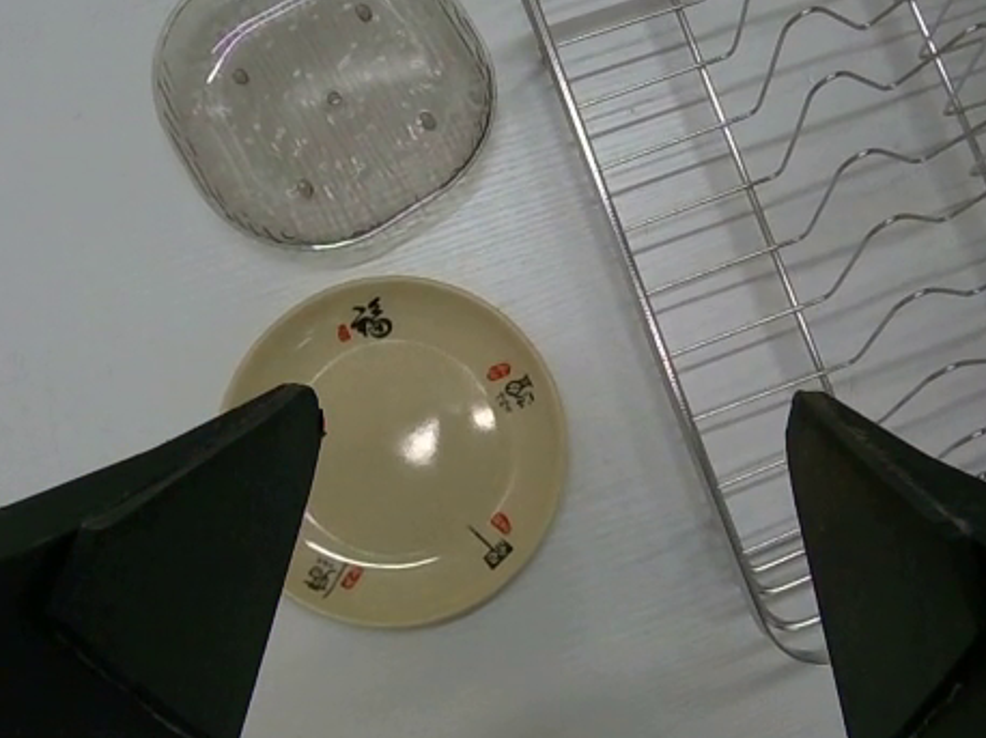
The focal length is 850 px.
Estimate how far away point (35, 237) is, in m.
0.38
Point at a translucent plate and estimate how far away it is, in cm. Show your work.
Location: (324, 78)
Edge pixels: (189, 167), (459, 5)
Size in the image = sqrt((459 - 189)^2 + (167 - 5)^2) = 315 px
Physical size: about 14.5 cm
Depth = focal length * physical size / size in the image = 850 * 14.5 / 315 = 39.1 cm
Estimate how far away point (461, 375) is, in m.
0.39
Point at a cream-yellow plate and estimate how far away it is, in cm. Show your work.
Location: (433, 500)
Edge pixels: (354, 283), (460, 611)
Size in the image = sqrt((460 - 354)^2 + (611 - 283)^2) = 345 px
Physical size: about 15.1 cm
Depth = focal length * physical size / size in the image = 850 * 15.1 / 345 = 37.2 cm
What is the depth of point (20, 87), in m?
0.39
